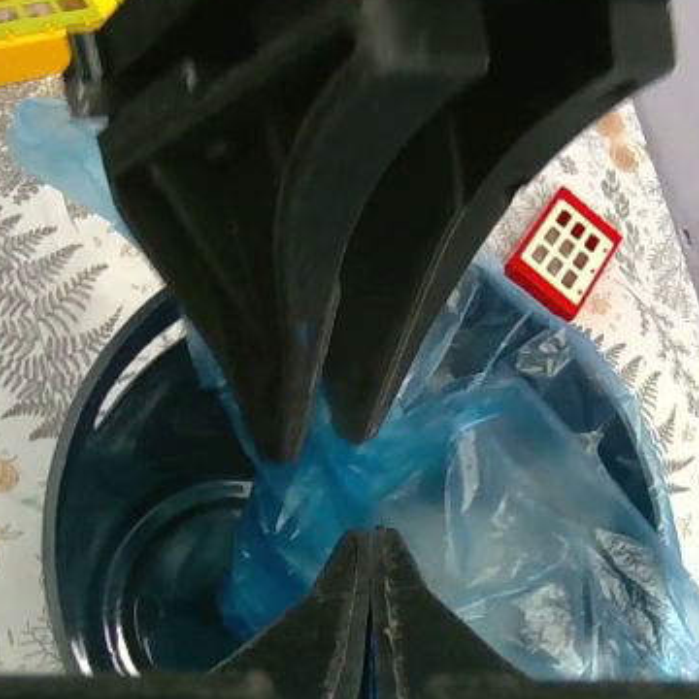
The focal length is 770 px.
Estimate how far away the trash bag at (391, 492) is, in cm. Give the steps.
Physical size ≈ 14.1 cm
Opposite edges: (247, 508), (658, 464)
Size in pixels = √((658 - 247)² + (508 - 464)²) = 413 px
Depth = focal length · physical size / size in pixels = 770 · 14.1 / 413 = 26.3 cm
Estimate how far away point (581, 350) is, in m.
0.258
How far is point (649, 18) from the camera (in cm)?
13.1
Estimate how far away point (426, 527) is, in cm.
23.7
